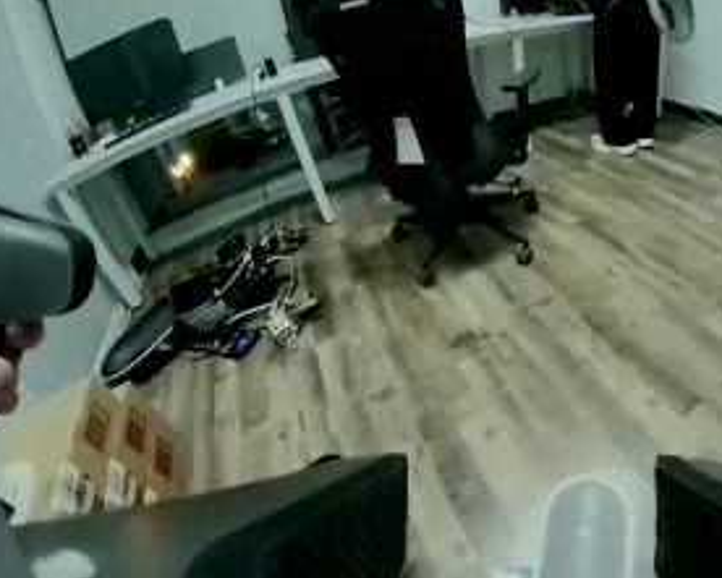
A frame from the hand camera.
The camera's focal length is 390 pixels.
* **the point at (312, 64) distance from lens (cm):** 202.7
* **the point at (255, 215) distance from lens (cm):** 266.8
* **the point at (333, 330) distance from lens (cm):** 153.6
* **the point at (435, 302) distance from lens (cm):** 144.2
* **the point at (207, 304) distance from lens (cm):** 168.2
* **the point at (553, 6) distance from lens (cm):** 202.2
